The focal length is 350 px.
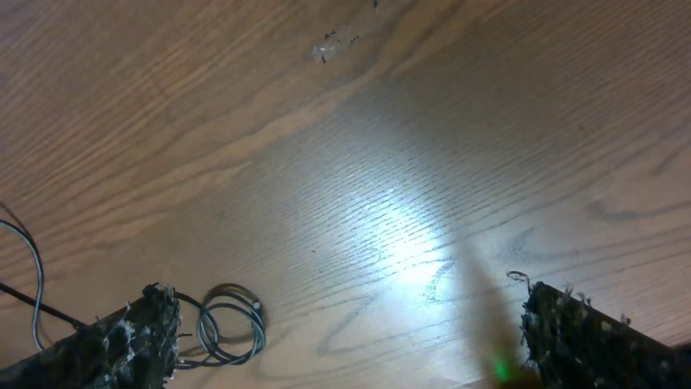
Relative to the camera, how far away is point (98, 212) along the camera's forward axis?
352mm

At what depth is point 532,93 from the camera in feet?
0.885

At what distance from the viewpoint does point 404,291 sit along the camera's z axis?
1.173 feet

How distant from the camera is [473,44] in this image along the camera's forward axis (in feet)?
0.853

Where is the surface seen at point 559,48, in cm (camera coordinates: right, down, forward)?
(16.0, -10.6, 25.5)

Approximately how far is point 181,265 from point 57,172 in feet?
0.485

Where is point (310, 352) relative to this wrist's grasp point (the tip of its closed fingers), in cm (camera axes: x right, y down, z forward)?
(-3.7, 15.1, 31.1)

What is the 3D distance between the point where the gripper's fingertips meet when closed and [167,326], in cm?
4.6

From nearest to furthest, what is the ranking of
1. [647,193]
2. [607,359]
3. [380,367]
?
[607,359], [647,193], [380,367]

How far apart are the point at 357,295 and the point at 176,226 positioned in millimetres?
197

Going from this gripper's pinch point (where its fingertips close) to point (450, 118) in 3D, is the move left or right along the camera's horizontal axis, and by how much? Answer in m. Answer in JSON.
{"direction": "right", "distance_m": 0.088}

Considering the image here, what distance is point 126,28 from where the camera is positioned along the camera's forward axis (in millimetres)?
278

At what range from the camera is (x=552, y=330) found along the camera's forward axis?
8.1 centimetres

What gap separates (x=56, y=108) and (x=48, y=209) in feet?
0.370

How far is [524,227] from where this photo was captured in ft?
1.038

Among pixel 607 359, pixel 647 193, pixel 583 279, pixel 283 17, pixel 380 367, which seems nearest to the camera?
pixel 607 359

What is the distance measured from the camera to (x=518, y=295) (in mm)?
347

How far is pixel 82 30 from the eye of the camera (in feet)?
0.924

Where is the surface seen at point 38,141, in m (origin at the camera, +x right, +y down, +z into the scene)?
(-0.286, -0.048, 0.326)

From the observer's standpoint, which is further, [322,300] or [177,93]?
[322,300]

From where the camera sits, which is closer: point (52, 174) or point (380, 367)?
point (52, 174)

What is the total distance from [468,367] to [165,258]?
1.161 feet

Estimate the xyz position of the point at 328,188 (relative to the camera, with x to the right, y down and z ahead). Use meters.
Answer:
(-0.012, -0.004, 0.318)

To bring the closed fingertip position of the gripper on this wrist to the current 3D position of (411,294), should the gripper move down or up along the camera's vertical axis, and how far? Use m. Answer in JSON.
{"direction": "down", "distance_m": 0.069}

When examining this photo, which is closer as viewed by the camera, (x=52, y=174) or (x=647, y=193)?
(x=647, y=193)

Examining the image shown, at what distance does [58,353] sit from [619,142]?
356 mm

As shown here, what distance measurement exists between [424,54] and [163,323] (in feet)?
0.817
